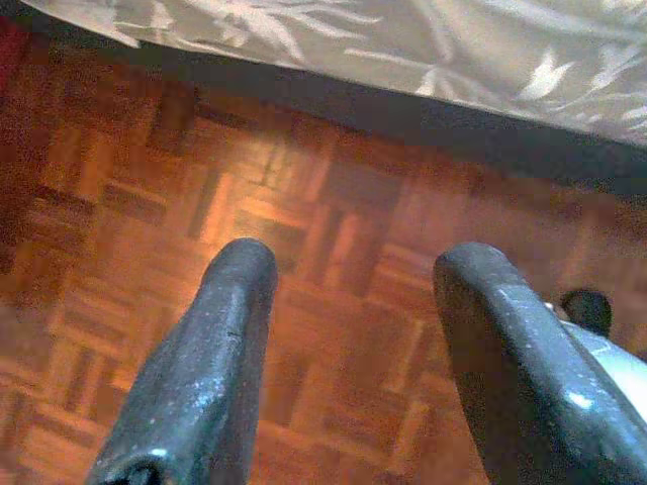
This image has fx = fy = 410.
Q: i need the depth for the parquet floor @ x=304, y=263
A: ~68.3 centimetres
Q: I need to know if the point at x=409, y=72 is closer than 20 centimetres to the camera. True or false?
A: false
Q: So how far away from us is the point at x=201, y=165 in this picture?
A: ~71.2 centimetres
Q: depth from camera for the point at x=166, y=192
A: ~71.9 centimetres
Q: In this picture, how far from the camera is the point at x=243, y=355?
A: ~6.3 centimetres
